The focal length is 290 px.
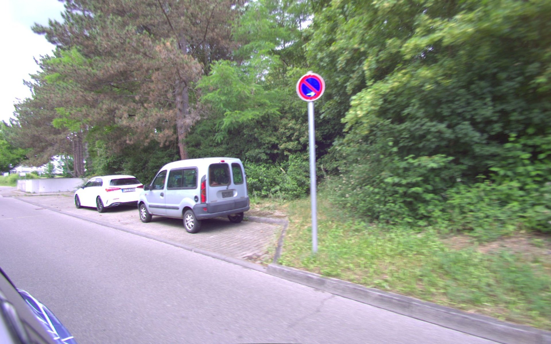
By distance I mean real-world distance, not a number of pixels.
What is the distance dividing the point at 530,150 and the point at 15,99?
97.0ft

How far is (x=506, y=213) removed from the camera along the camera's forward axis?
390cm

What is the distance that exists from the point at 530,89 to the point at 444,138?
119 centimetres

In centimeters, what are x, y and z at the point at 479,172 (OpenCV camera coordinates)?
(335, 2, 460)

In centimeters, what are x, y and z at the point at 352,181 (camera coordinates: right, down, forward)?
(230, 28, 811)

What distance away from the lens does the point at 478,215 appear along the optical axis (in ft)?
13.4

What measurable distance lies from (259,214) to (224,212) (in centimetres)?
195

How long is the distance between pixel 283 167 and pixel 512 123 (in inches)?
287

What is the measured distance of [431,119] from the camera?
4767mm

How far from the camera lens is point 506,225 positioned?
388 cm

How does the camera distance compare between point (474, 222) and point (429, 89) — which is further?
point (429, 89)

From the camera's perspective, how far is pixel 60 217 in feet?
37.0

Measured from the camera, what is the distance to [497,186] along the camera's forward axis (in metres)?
4.06

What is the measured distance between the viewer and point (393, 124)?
4968 millimetres

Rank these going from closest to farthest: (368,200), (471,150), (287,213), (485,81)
(485,81), (471,150), (368,200), (287,213)

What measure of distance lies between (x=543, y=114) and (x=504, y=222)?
4.89 ft

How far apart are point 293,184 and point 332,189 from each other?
1.91 meters

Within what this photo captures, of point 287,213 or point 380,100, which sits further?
point 287,213

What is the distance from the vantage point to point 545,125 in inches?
156

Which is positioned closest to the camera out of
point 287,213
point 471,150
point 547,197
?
point 547,197

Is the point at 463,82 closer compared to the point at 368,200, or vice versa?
the point at 463,82

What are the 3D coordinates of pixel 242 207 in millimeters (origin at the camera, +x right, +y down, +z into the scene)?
(-749, 914, 7455)

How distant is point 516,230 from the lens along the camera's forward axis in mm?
3716
